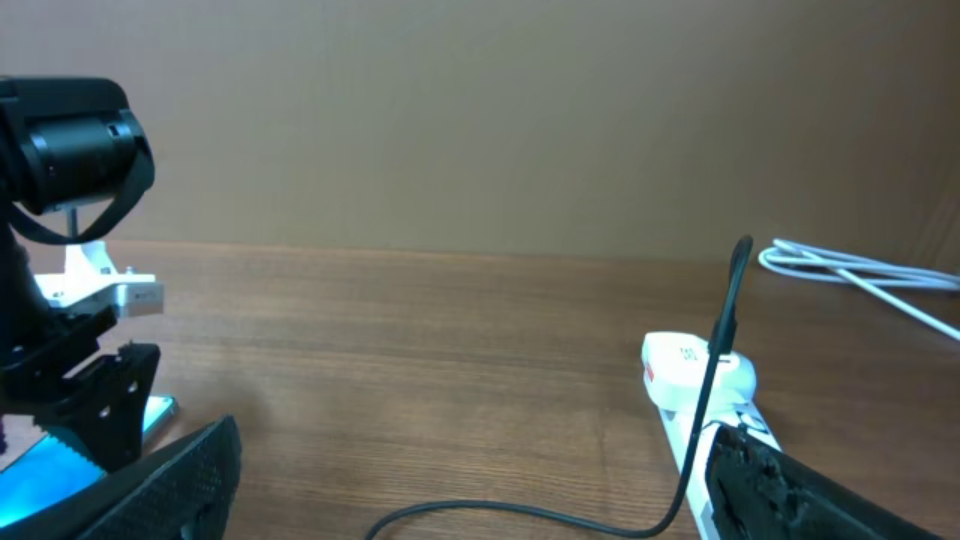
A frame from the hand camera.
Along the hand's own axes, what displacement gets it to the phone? 270 millimetres left, 174 millimetres down, 151 millimetres forward
